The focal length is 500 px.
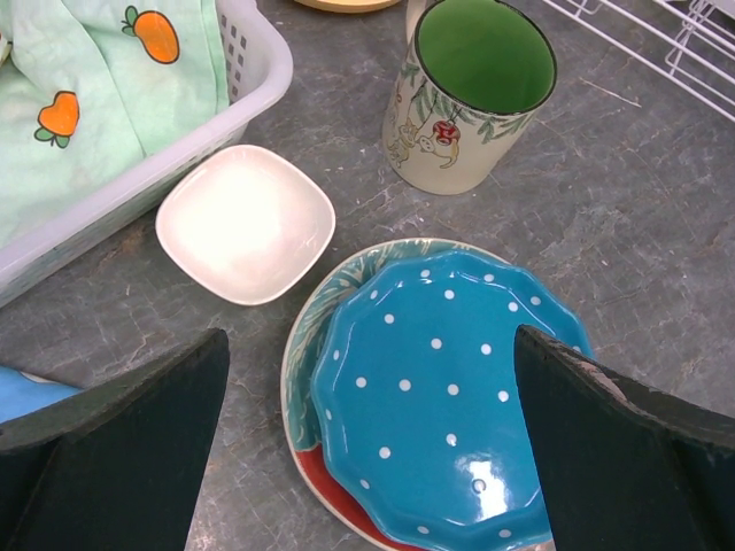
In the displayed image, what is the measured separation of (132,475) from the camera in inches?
3.54

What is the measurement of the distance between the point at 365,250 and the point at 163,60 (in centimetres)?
18.9

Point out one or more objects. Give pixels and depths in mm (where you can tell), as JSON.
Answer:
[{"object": "red plate", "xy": [339, 494], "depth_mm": 300}, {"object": "blue white-dotted plate", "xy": [443, 402], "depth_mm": 330}, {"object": "beige mug", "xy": [469, 92]}, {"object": "small square white bowl", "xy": [245, 222], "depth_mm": 352}]

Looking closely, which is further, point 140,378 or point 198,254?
point 198,254

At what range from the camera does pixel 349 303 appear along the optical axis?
0.33 meters

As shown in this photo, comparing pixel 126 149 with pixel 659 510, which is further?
pixel 126 149

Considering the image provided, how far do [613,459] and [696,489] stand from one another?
0.075ft

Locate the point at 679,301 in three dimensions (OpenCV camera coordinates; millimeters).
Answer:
(272, 23, 425)

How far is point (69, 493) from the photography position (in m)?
0.07

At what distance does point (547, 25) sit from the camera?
0.51 m

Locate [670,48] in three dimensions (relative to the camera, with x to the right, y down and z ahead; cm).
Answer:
(32.8, -24.6, 52.8)

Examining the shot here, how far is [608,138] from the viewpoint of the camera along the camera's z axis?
0.47 metres

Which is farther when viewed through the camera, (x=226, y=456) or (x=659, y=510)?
(x=226, y=456)

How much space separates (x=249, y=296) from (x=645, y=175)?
0.39 meters

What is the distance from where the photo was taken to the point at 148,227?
362 mm

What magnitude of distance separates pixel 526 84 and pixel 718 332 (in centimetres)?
27.4

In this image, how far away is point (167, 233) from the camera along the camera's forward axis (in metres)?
0.32

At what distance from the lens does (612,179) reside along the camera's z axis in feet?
1.49
